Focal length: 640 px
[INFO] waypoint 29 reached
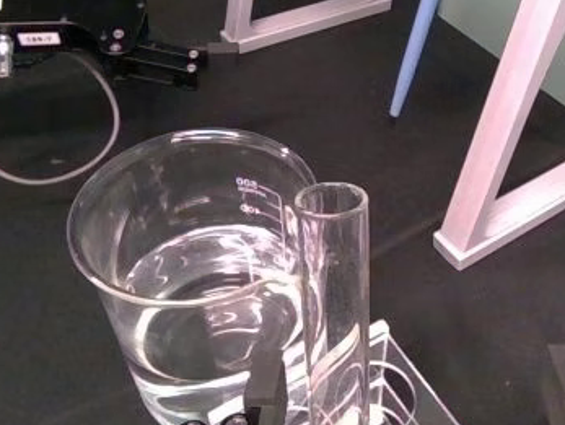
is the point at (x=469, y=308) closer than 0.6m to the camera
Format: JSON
{"value": true}
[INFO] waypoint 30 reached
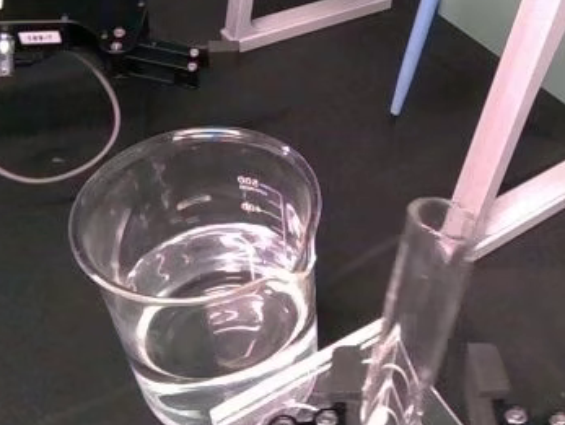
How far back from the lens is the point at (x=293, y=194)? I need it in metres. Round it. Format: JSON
{"value_m": 0.29}
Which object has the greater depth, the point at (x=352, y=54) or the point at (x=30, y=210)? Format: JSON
{"value": "point at (x=352, y=54)"}
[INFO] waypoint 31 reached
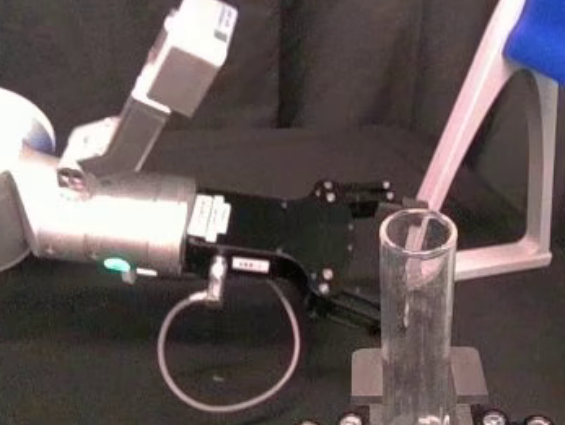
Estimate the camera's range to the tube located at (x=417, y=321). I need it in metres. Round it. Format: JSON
{"value_m": 0.13}
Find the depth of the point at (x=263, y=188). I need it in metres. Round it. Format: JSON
{"value_m": 0.70}
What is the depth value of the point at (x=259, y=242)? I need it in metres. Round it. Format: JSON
{"value_m": 0.38}
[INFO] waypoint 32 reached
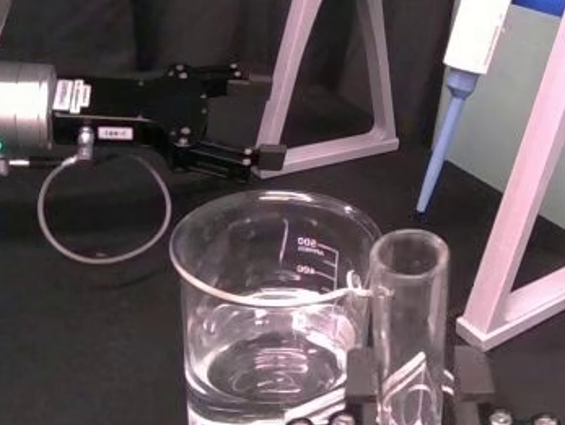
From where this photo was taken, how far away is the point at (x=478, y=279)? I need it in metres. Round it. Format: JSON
{"value_m": 0.40}
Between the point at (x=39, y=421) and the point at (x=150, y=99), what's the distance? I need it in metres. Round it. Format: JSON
{"value_m": 0.20}
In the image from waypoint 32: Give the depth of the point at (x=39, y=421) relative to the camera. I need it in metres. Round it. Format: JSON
{"value_m": 0.36}
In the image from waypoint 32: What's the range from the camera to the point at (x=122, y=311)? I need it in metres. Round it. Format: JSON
{"value_m": 0.44}
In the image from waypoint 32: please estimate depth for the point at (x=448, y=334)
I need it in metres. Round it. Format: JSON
{"value_m": 0.43}
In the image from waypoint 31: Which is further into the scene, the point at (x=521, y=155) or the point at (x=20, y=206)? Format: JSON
{"value": "point at (x=521, y=155)"}
